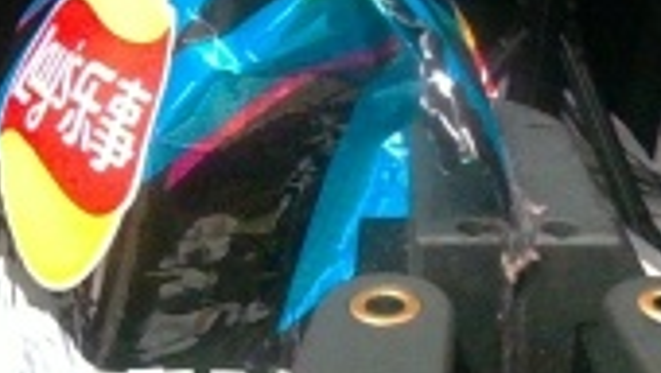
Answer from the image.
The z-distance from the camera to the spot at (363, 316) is 0.07 metres.
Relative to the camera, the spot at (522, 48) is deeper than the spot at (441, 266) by 1.44 metres.
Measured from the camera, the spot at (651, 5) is 1.39 metres away.
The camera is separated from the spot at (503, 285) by 0.08 metres.
